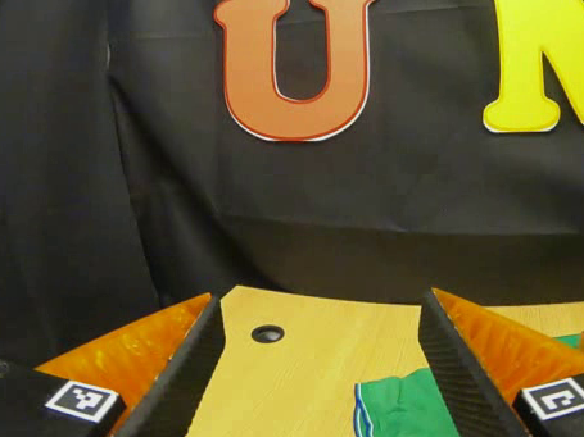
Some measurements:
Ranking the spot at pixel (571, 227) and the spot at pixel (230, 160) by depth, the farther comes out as the spot at pixel (230, 160).
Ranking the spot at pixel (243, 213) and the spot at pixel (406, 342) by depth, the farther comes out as the spot at pixel (243, 213).
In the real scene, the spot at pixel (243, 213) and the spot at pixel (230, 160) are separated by 112 mm, point to point.
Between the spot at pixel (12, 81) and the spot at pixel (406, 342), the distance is 869 mm.
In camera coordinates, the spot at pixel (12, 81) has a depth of 622 mm.
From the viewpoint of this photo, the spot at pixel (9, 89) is 620 mm away.
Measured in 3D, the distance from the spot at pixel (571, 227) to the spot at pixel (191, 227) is 694 mm.
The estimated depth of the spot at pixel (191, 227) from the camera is 829 mm.
